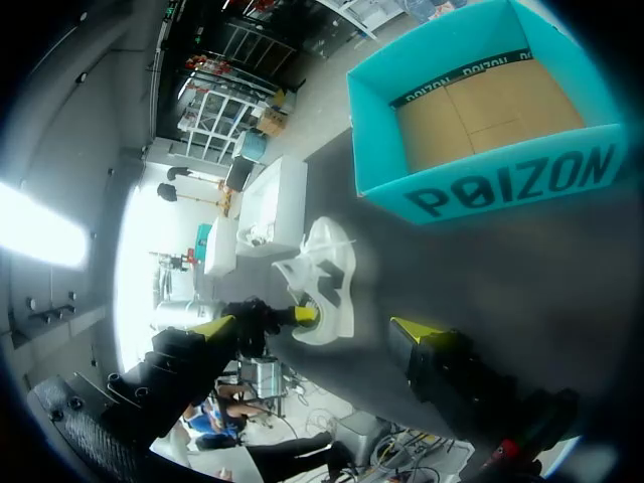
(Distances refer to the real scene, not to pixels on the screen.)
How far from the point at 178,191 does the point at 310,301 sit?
479.2 centimetres

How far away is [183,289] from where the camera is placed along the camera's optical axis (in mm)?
3596

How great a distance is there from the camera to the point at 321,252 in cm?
45.1

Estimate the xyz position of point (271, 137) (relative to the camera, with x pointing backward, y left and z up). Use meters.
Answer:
(-3.410, 0.788, 1.881)

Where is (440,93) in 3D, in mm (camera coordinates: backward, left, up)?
(-296, -255, 305)

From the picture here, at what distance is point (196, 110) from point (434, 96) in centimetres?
444.1

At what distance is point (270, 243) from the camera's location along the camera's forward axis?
1.947 ft

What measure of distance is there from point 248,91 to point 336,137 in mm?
2996

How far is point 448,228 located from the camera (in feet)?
0.97

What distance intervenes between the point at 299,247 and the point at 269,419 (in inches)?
111.22

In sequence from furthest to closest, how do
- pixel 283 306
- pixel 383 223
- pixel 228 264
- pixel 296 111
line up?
pixel 296 111
pixel 228 264
pixel 283 306
pixel 383 223

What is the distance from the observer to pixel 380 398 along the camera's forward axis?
1.067 ft

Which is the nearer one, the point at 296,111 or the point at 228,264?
the point at 228,264

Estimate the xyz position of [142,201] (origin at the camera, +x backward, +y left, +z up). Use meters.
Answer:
(-3.431, 3.762, 0.892)

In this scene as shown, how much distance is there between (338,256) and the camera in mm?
445

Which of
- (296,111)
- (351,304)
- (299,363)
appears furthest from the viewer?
(296,111)

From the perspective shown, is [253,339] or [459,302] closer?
[459,302]

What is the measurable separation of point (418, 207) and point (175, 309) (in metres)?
0.52

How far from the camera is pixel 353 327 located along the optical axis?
1.392 feet

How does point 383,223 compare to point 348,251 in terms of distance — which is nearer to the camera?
point 383,223

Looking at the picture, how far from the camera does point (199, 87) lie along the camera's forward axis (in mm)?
2124

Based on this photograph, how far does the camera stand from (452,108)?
27.9cm

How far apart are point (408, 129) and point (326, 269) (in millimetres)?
346
